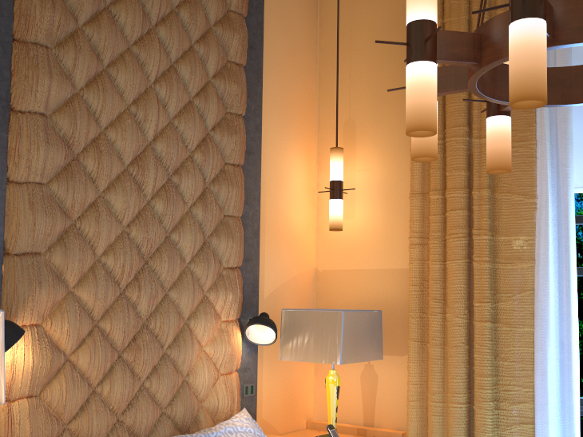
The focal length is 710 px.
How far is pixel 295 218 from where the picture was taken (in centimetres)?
465

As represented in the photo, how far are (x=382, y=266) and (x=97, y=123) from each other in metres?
2.09

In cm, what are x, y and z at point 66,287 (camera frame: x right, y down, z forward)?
(-97, 30, 303)

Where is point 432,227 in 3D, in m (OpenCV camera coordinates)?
(0.82, 0.05, 4.13)

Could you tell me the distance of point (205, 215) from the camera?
3.78 metres

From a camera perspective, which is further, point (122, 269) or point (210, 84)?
point (210, 84)

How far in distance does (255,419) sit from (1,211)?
6.56 ft

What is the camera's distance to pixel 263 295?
4311 millimetres

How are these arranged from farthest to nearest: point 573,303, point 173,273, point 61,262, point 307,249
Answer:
point 307,249
point 573,303
point 173,273
point 61,262

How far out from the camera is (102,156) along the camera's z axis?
3209mm

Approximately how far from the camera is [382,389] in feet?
14.6

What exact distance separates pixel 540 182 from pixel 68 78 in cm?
249

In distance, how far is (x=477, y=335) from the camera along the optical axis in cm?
391

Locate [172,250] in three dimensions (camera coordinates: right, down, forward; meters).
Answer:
(-0.60, 0.16, 3.55)

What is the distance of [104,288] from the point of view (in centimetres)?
317

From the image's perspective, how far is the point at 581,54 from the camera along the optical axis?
4197mm

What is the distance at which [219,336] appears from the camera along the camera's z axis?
3828 mm

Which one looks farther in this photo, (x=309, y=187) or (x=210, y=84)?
(x=309, y=187)

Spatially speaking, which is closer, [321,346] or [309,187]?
[321,346]

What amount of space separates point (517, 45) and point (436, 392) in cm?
270

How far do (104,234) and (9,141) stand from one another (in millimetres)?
579

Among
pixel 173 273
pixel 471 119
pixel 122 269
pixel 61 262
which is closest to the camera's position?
pixel 61 262

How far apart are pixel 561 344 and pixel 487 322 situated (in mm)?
399
